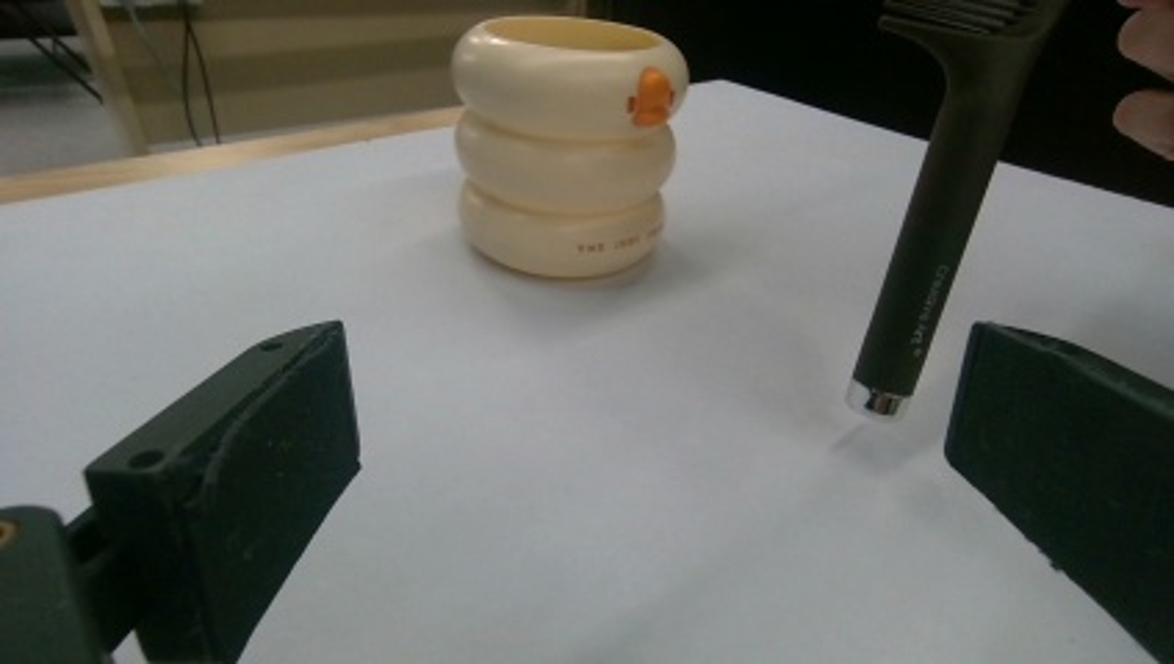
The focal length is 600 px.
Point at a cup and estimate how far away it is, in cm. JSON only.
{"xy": [569, 81], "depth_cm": 22.5}
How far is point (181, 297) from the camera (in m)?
0.246
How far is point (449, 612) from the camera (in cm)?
14.8
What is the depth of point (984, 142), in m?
0.161
